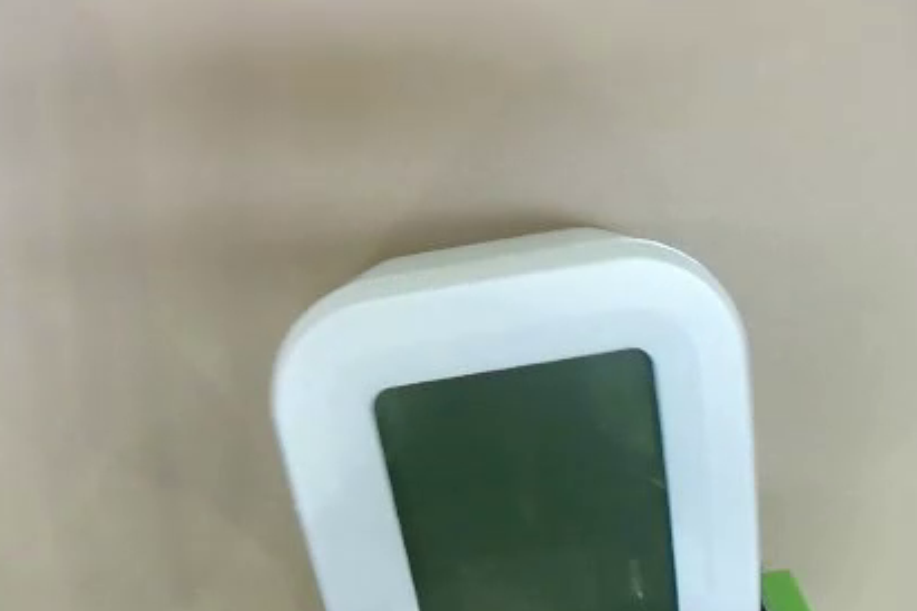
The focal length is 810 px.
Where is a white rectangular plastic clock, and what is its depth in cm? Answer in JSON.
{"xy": [516, 415], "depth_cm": 10.8}
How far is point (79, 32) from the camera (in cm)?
13.4
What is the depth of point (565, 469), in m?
0.111
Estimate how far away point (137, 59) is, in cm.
13.7
